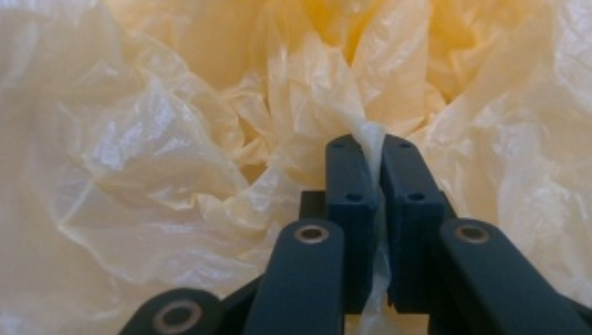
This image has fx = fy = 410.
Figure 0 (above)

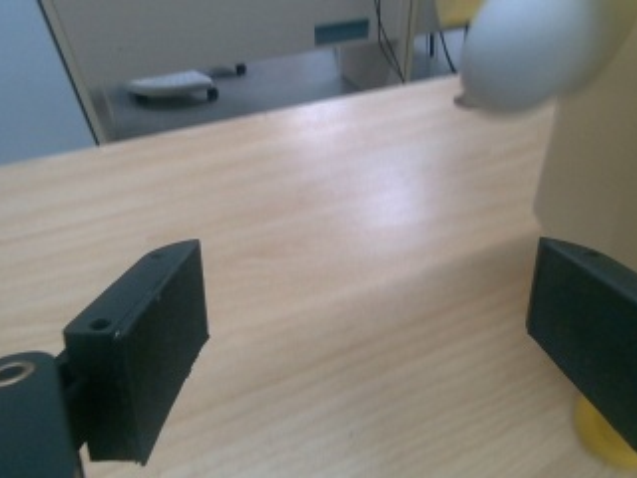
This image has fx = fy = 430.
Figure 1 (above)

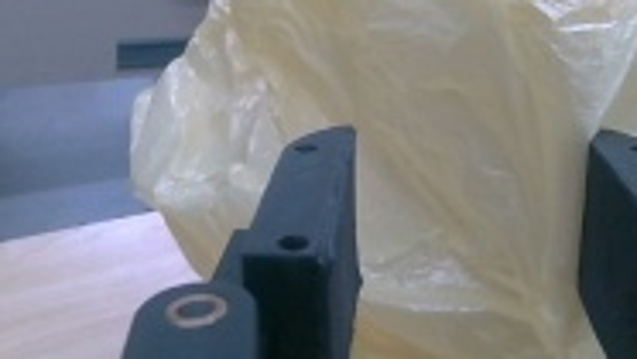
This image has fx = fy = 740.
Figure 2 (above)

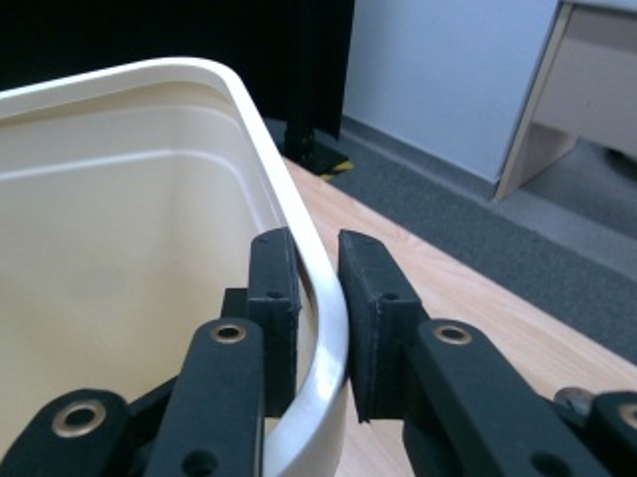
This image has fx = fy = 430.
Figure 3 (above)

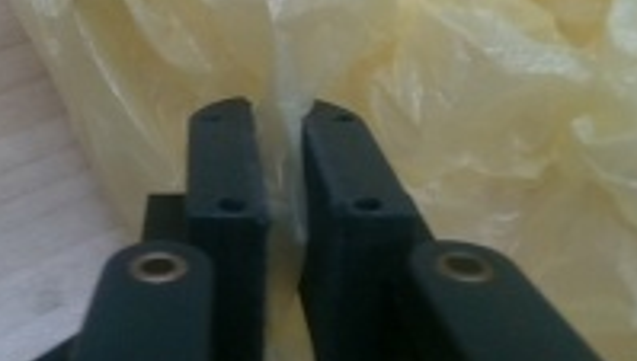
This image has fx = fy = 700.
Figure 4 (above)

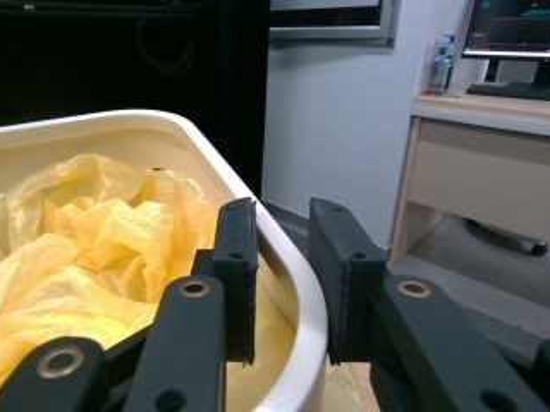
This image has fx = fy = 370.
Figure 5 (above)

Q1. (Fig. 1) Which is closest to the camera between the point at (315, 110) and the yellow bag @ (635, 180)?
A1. The yellow bag @ (635, 180) is nearer.

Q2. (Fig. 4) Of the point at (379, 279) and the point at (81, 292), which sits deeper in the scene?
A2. The point at (81, 292) is the more distant one.

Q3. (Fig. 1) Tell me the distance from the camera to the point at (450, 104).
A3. It's 513mm away.

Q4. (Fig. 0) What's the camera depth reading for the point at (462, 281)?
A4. Depth: 62mm.

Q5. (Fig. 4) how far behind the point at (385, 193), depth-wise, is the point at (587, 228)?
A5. Something like 48mm.

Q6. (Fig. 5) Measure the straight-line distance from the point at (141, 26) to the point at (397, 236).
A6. My estimate is 1332mm.

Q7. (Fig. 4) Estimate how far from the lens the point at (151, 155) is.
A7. About 115mm from the camera.

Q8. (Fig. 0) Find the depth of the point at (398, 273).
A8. 82mm, roughly.

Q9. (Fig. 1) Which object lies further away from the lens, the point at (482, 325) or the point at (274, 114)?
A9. The point at (274, 114) is the farther one.

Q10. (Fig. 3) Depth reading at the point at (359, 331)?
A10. I'd estimate 85mm.

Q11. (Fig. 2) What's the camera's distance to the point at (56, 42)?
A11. Roughly 1586mm from the viewpoint.

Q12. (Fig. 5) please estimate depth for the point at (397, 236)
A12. About 1656mm.

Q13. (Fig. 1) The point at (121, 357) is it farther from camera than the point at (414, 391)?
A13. No.

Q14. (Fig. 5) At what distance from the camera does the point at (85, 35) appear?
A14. Roughly 1204mm.

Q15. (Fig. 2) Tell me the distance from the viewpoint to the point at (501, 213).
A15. Depth: 126mm.

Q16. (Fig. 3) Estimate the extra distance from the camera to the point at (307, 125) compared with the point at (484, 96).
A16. By about 259mm.

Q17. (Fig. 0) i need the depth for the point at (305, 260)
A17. It's 67mm away.

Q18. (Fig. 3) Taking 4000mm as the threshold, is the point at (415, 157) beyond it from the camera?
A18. No.

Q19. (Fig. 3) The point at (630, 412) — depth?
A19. About 60mm from the camera.

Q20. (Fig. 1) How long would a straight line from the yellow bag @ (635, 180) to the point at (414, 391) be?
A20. 143mm

